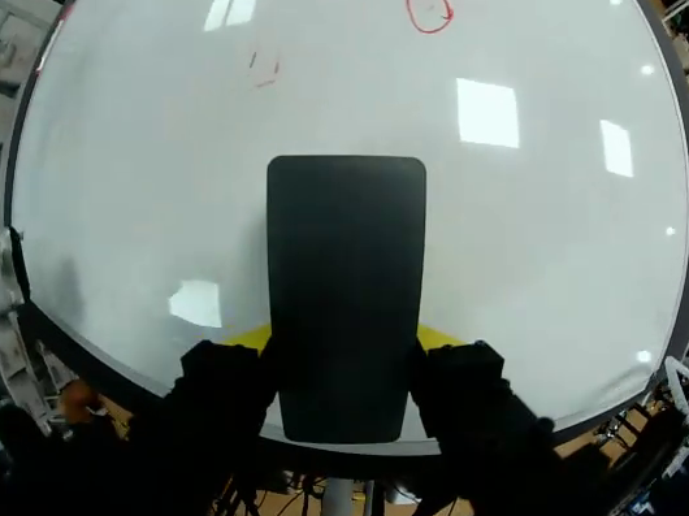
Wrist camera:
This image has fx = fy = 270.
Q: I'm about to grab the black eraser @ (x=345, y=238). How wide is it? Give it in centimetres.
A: Around 4.8 centimetres, I'd say.
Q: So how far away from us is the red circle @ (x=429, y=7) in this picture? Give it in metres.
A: It's 0.126 metres away.
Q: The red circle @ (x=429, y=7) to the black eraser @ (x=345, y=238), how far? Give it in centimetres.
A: Looks like 15.9 centimetres.
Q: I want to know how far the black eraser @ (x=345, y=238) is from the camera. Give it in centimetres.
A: It's about 8.0 centimetres away.
